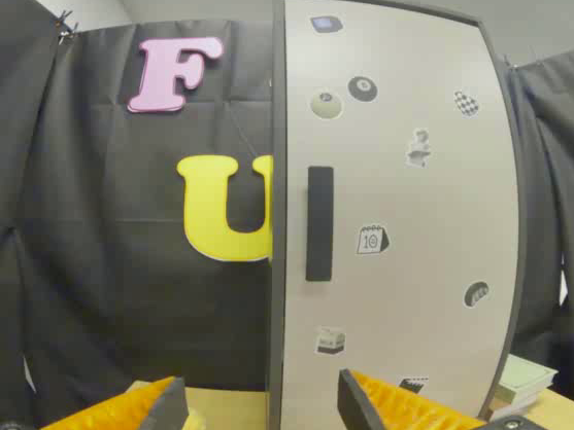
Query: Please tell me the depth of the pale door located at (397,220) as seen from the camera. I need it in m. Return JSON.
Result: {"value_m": 0.409}
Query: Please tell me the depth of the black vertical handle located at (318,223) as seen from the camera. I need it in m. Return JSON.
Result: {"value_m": 0.391}
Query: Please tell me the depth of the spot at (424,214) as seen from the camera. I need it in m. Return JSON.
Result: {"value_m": 0.412}
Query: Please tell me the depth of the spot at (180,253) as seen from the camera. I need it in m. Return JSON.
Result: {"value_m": 0.808}
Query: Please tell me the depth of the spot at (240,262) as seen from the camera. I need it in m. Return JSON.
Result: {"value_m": 0.820}
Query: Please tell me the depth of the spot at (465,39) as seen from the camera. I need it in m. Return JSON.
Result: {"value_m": 0.435}
